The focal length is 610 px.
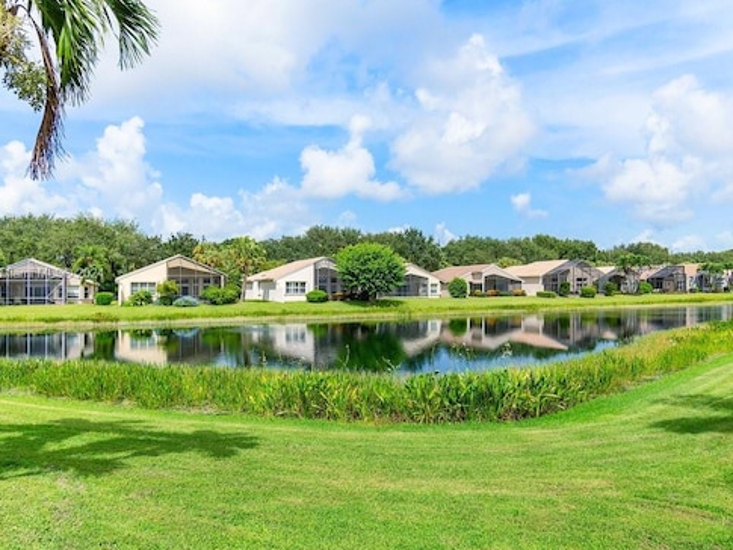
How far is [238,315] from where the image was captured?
1974 inches

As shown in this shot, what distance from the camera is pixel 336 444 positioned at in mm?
8380

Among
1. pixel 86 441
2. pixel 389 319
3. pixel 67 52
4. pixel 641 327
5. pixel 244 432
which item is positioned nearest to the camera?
pixel 67 52

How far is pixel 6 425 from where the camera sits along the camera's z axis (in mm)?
8587

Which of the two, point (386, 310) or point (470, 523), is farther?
point (386, 310)

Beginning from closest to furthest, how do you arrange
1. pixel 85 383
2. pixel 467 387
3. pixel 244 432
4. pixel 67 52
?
pixel 67 52 < pixel 244 432 < pixel 467 387 < pixel 85 383

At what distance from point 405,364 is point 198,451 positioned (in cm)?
1781

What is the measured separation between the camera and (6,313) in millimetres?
46185

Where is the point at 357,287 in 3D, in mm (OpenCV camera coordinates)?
(-822, 1248, 59423)

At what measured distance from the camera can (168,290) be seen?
56160mm

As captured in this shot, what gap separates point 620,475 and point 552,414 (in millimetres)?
5884

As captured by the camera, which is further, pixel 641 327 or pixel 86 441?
pixel 641 327

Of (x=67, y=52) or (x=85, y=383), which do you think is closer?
(x=67, y=52)

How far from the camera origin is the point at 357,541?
4738mm

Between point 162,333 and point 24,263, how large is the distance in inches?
976

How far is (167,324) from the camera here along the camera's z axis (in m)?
45.8

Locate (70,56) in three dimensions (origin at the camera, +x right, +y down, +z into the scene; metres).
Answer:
(-2.67, -1.98, 5.68)

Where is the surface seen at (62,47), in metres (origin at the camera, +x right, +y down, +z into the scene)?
(-2.69, -2.02, 5.59)

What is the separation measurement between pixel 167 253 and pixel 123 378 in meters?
66.3

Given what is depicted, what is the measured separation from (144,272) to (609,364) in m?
51.6

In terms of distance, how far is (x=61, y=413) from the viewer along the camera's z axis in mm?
10194

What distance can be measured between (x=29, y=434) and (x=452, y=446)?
5.48 meters

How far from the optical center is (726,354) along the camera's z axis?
20.1 metres
